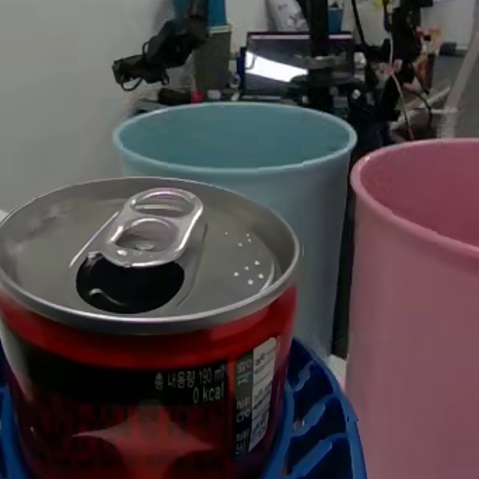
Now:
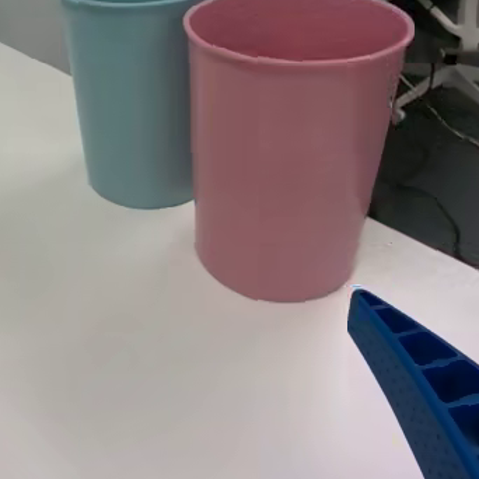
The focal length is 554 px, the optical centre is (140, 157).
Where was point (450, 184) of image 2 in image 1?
hidden
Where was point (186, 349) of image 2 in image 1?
out of view
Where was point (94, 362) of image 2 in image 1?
out of view
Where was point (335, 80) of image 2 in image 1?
out of view
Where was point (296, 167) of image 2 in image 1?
out of view
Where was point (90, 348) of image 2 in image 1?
out of view
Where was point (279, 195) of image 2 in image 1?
out of view
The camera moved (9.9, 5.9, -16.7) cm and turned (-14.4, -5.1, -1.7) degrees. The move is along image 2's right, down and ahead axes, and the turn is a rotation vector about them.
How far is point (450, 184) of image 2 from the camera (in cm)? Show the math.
Same point in image 1: hidden, so can't triangulate
Depth by eye ≈ 196.3 cm
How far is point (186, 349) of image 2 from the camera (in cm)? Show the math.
Same point in image 1: out of view, so can't triangulate
Depth by eye ≈ 43.3 cm
